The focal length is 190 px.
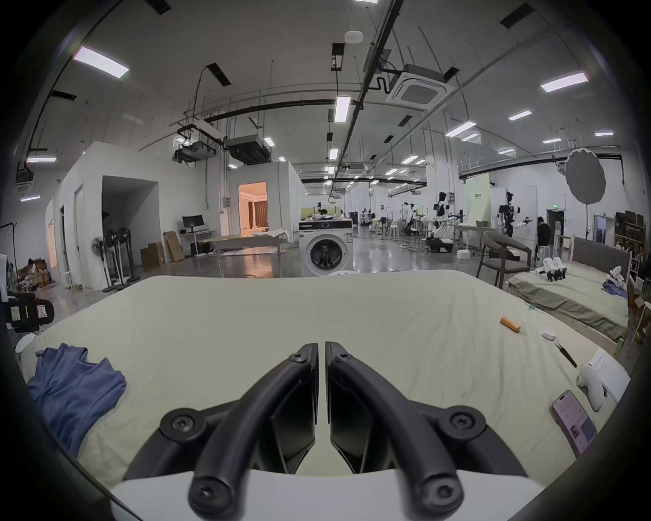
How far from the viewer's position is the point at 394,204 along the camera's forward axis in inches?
303.98

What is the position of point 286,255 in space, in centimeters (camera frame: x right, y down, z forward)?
(-100.8, -12.9, 488.2)

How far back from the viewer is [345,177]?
26.080 feet

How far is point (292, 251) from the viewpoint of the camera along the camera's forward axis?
5.50 m

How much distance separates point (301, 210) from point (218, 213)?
3.18 metres

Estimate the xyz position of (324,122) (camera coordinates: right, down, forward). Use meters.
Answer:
(-0.053, -5.968, 6.971)

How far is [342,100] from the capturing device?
3116 millimetres

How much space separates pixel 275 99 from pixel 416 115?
219.46 inches

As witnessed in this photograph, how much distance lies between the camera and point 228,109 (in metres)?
4.63

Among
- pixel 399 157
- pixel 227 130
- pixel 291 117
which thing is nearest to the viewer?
pixel 227 130

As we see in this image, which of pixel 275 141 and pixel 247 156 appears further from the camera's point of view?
pixel 275 141

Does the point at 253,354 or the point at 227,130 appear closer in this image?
the point at 253,354

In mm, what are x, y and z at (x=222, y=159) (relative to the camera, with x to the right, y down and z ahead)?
(-3715, -3669, 5694)

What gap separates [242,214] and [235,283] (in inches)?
274.83

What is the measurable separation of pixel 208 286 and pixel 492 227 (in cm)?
561.2

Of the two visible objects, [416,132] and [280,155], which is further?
[280,155]

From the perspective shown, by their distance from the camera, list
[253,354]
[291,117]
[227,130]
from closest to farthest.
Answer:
[253,354]
[227,130]
[291,117]

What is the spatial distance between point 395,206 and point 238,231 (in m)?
6.47

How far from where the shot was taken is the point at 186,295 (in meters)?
0.73

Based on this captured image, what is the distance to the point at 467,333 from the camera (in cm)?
40.4

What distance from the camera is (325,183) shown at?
7.88 meters

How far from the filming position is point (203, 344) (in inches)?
16.14

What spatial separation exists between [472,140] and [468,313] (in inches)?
408.73
